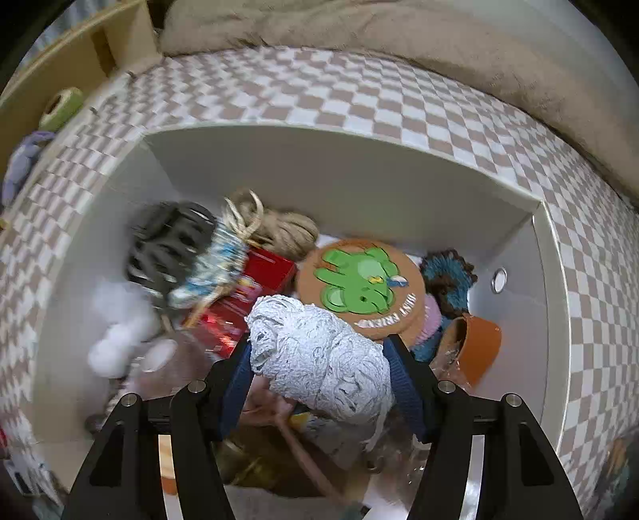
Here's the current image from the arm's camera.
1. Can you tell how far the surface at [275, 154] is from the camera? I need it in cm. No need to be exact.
Approx. 14 cm
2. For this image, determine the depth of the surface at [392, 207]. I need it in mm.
Approx. 165 mm
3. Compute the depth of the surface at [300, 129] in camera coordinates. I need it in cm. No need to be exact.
Approx. 12 cm
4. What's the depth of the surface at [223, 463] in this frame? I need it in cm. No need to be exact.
Approx. 11 cm
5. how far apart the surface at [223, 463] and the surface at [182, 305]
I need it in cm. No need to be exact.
Approx. 11 cm
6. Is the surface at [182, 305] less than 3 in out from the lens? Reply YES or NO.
NO
